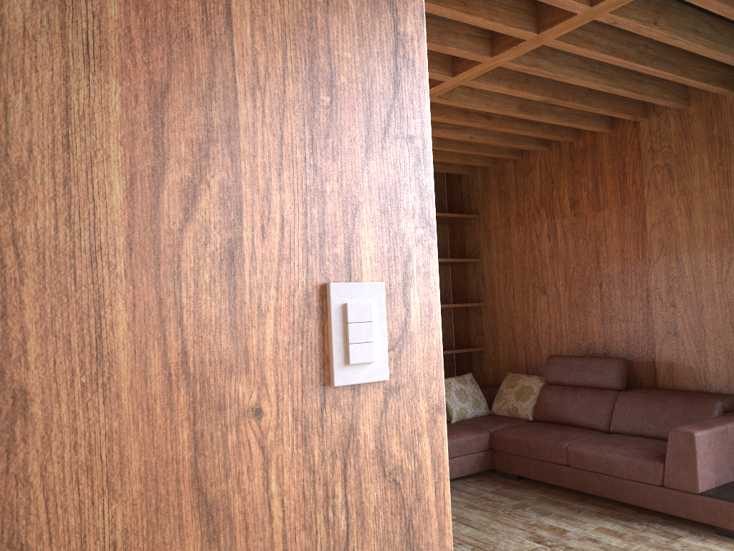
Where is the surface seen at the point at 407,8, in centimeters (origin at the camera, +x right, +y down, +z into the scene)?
(4, -37, 87)

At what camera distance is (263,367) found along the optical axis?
721 mm

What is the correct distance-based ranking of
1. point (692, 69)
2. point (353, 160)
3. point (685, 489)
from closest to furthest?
point (353, 160), point (685, 489), point (692, 69)

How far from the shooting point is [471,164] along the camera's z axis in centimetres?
520

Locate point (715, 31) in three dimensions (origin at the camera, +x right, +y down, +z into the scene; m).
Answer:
(1.62, -1.18, 3.05)

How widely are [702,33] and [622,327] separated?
2002 mm

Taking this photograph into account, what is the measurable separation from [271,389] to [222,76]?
1.18 feet

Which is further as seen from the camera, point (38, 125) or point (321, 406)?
point (321, 406)

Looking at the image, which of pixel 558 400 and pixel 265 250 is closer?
pixel 265 250

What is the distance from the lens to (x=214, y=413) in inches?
27.0

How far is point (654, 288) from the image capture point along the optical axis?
412cm

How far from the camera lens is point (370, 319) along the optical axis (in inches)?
31.2

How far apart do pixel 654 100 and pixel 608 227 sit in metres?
0.97

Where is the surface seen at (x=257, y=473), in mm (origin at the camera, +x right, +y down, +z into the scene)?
(-133, 216, 708)

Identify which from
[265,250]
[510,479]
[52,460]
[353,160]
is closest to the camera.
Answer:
[52,460]

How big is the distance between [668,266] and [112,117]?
3.99m

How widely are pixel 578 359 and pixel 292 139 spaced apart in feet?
13.0

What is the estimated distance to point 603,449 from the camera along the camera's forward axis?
3551 mm

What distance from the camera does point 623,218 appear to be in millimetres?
4304

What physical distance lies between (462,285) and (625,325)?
5.48 ft

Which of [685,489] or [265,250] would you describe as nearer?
[265,250]

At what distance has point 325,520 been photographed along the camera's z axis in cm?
75

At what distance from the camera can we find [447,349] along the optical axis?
534cm
